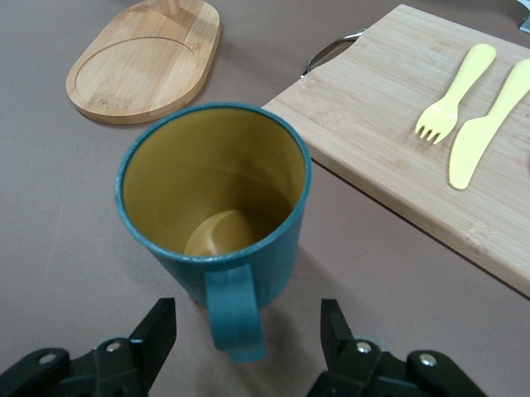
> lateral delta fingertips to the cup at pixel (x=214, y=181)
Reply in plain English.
0.9 in to the left to line up with the cup at pixel (x=214, y=181).
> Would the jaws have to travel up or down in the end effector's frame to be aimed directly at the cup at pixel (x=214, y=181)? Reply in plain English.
For pointing at the cup at pixel (x=214, y=181), the required vertical shift in the tool frame is up.
